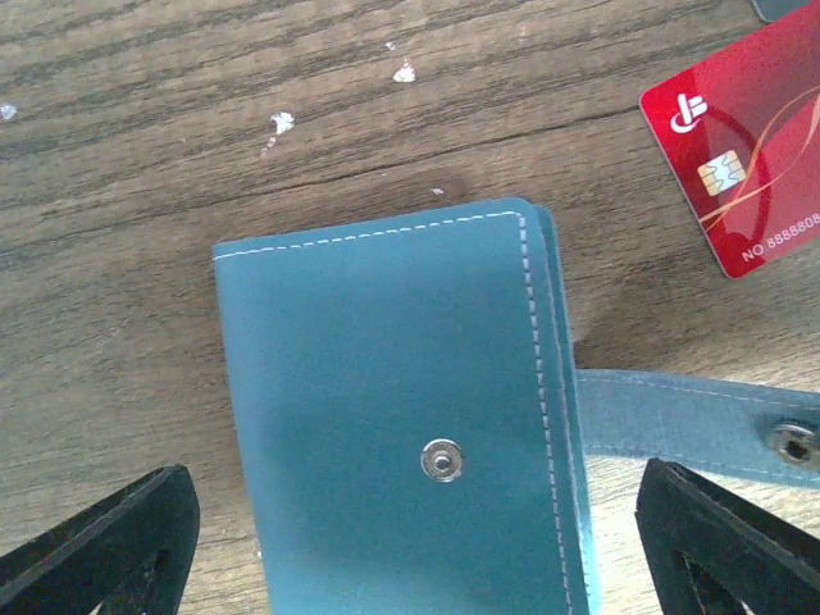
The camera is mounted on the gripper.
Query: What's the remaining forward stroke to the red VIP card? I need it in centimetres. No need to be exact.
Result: 6
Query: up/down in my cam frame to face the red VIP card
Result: up
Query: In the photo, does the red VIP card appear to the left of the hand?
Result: nope
